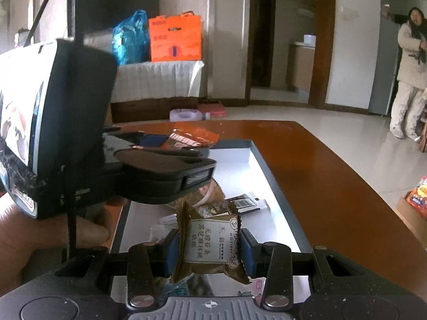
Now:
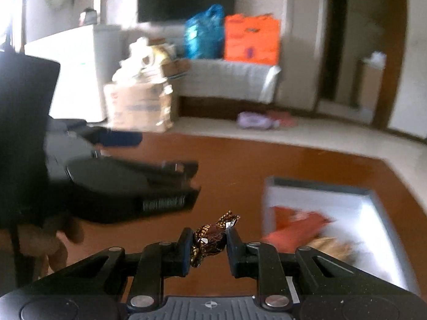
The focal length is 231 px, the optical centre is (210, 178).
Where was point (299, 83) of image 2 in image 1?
[228, 74]
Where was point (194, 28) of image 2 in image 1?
[120, 35]
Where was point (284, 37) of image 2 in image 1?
[208, 32]
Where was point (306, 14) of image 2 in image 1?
[230, 6]
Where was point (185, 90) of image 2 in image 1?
[116, 96]
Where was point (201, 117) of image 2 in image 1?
[134, 121]
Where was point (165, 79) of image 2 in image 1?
hidden
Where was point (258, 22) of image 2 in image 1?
[180, 20]
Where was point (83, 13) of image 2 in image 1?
[17, 35]
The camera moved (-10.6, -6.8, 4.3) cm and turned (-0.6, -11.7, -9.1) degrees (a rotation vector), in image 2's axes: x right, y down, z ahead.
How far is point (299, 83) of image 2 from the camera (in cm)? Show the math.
Same point in image 1: (228, 74)
Lens distortion: too large to triangulate
Depth by eye ≈ 218.0 cm
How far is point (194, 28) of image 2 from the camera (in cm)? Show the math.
Same point in image 1: (120, 35)
Lens distortion: too large to triangulate
Depth by eye ≈ 170.5 cm
